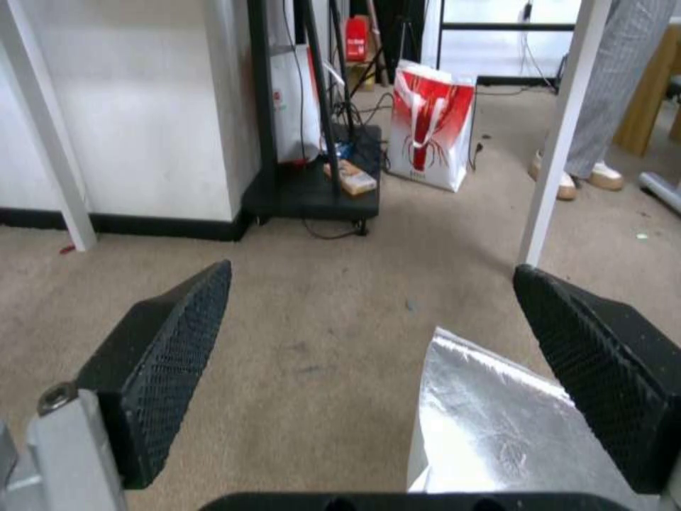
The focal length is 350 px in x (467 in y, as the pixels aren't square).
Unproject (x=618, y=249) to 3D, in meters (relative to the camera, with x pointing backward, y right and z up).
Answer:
(-1.000, 0.813, 0.023)

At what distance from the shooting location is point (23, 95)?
80.2cm

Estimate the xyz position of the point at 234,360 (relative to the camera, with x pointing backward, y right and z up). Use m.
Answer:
(-0.709, -0.222, -0.157)

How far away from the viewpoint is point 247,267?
3.073ft

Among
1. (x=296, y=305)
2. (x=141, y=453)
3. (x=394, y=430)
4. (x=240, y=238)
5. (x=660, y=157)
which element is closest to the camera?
(x=141, y=453)

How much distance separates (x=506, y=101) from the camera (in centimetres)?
233.1

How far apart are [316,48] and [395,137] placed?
0.48m

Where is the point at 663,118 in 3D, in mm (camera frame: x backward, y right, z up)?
(-2007, 1897, 629)

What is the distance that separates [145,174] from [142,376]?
1.05m

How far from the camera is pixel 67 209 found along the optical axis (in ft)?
3.06

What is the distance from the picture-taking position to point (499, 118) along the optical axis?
2.01 m

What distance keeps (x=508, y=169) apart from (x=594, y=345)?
1.54m

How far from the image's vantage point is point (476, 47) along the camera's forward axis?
2.59m

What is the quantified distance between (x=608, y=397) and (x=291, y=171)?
114.9 cm

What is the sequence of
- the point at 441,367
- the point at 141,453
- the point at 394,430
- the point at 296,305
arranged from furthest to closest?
the point at 296,305 → the point at 394,430 → the point at 441,367 → the point at 141,453

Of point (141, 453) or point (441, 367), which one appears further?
point (441, 367)

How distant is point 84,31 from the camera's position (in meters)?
0.83

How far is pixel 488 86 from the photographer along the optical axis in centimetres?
267.9

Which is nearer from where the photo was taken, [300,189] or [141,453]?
[141,453]

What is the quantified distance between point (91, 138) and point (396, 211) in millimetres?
919

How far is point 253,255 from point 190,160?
260mm

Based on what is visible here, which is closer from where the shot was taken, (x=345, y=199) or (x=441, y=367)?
(x=441, y=367)

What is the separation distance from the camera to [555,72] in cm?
259.2
